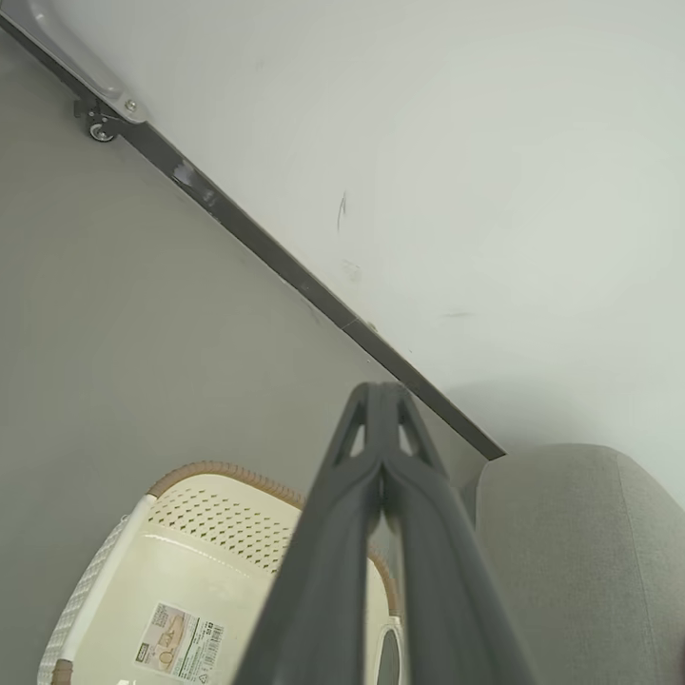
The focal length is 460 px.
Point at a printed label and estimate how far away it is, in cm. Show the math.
Pixel: (180, 648)
Endpoints: (144, 631), (215, 658)
Apparent size = √((215 - 144)² + (658 - 631)²) = 76 px
True size ≈ 8.3 cm
Depth = focal length · true size / apparent size = 460 · 8.3 / 76 = 50.2 cm
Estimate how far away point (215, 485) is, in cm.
45.7
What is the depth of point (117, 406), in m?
0.551
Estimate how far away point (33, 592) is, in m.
0.421
